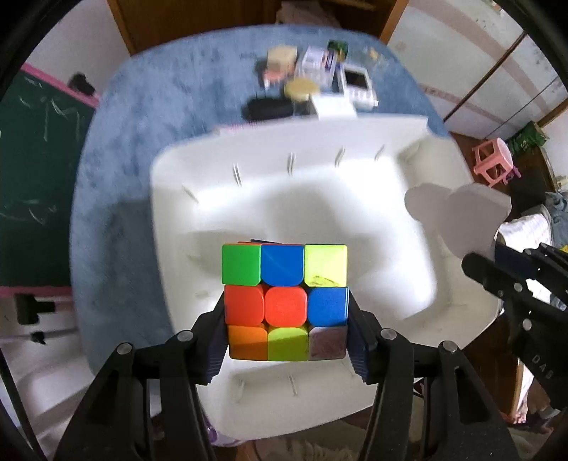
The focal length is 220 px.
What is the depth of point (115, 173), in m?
0.226
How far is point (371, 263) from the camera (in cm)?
23.0
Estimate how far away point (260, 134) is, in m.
0.165
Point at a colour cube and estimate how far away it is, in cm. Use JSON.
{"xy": [287, 295], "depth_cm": 8.4}
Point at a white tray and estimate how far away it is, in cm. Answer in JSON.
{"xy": [293, 181], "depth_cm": 24.0}
